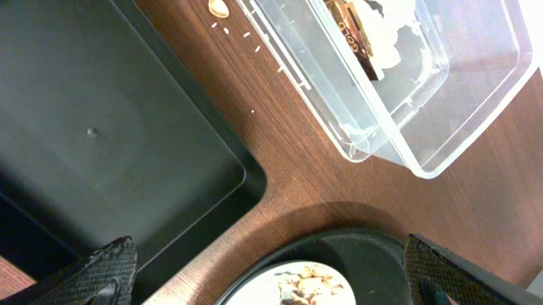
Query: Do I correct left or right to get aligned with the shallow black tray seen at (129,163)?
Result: It's left for the shallow black tray seen at (129,163).
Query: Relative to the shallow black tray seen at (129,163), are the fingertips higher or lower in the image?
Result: The fingertips are lower in the image.
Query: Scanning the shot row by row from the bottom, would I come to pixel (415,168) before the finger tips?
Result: No.
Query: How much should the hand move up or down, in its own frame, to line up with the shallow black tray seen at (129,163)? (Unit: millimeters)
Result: The up/down move of the end effector in its own frame that lines it up with the shallow black tray seen at (129,163) is 46 millimetres down.
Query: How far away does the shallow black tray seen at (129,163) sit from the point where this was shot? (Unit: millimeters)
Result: The camera is 248 millimetres from the shallow black tray seen at (129,163).
